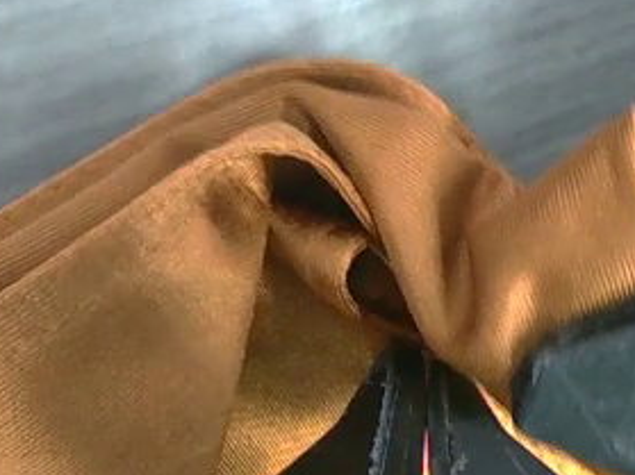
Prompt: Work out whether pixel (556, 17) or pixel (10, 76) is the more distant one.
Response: Pixel (556, 17).

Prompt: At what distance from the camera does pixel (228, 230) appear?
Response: 134 mm.

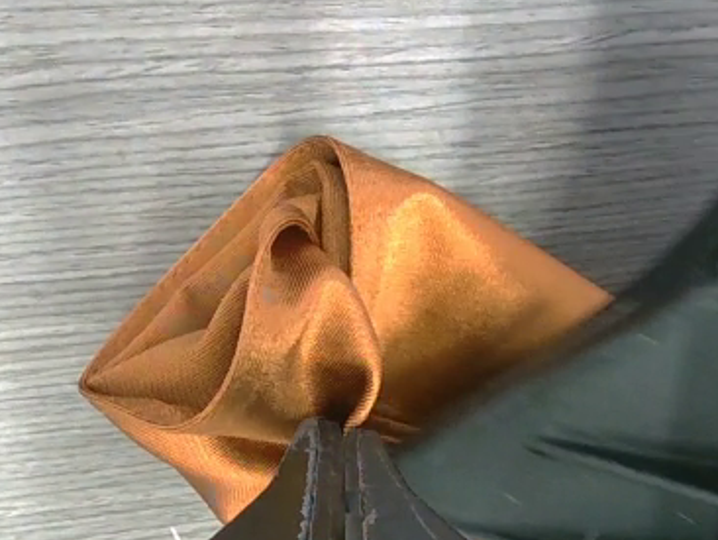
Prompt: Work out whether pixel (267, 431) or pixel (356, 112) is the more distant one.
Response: Pixel (356, 112).

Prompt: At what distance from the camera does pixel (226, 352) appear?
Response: 148 mm.

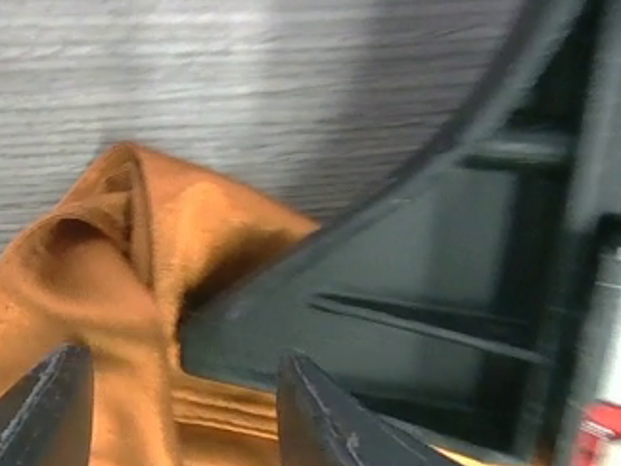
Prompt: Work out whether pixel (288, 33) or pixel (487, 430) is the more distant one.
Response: Pixel (288, 33).

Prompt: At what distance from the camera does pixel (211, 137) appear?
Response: 189 mm.

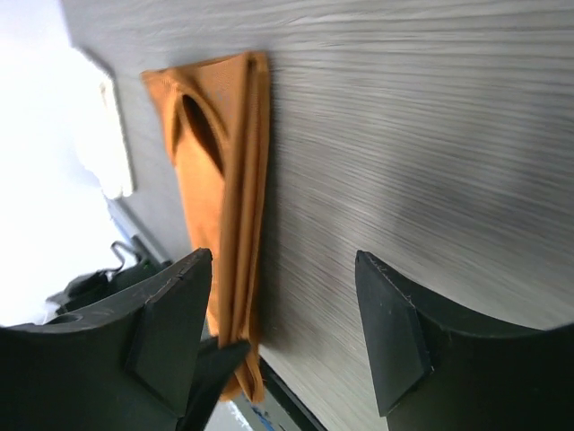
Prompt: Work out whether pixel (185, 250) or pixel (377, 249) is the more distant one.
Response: Pixel (185, 250).

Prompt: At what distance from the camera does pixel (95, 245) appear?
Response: 809 mm.

